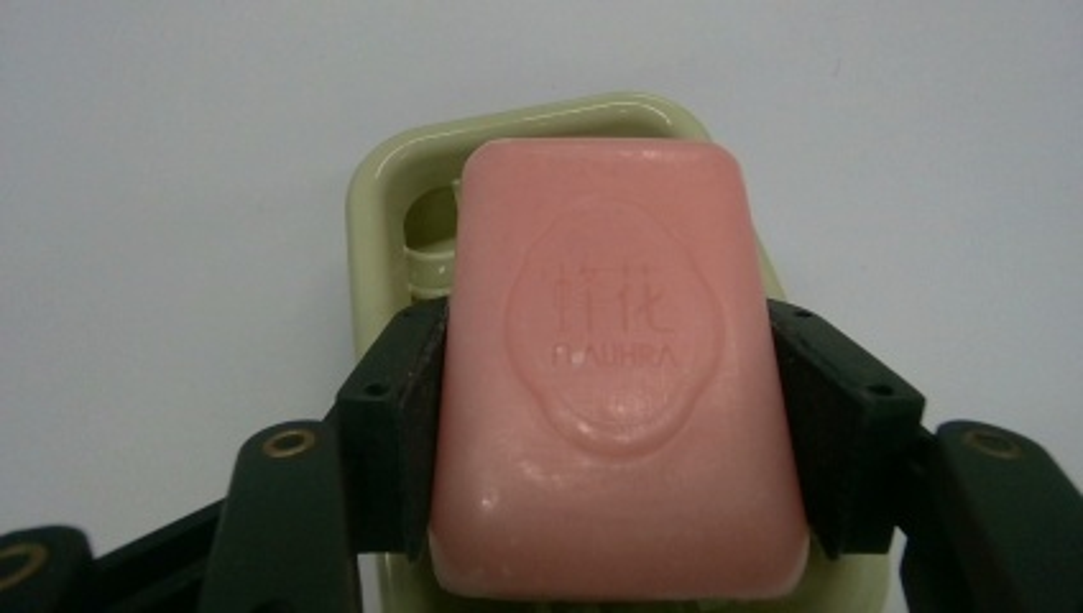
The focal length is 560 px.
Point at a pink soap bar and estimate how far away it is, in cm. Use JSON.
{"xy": [619, 496], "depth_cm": 7.3}
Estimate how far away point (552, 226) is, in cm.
8.8
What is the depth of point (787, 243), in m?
0.150
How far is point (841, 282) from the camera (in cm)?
14.5
